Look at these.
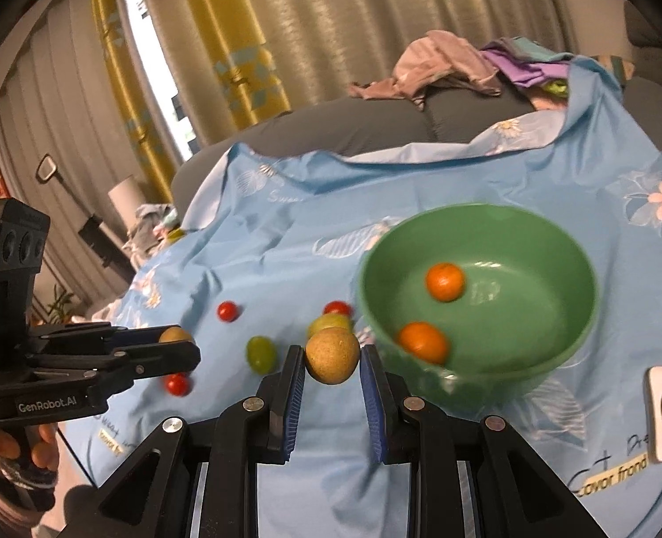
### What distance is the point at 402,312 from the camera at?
26.0 centimetres

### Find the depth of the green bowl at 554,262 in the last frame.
20.9 centimetres

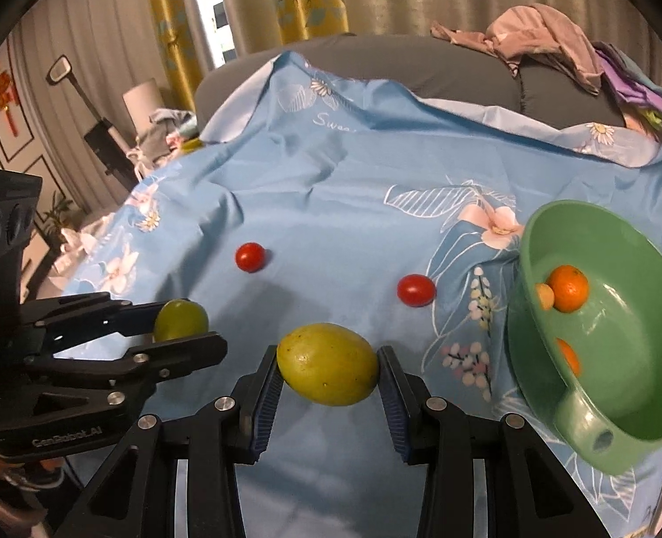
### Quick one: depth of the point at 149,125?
57.6 centimetres

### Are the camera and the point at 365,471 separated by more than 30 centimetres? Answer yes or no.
no

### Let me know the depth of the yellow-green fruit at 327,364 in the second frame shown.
9.4 centimetres

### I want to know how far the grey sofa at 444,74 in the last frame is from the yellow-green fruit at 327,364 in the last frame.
54.6 centimetres

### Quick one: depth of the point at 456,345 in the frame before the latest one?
22.4 centimetres

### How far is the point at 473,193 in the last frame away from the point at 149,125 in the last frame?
81.9 centimetres

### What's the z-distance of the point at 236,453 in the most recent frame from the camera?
6.1 centimetres

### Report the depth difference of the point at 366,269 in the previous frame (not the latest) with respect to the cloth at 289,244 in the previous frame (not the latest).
-18.7 centimetres

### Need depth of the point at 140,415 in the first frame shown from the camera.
23.0 centimetres

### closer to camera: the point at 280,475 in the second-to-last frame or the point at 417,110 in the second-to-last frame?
the point at 280,475 in the second-to-last frame

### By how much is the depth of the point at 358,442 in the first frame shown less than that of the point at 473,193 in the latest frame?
8.7 centimetres

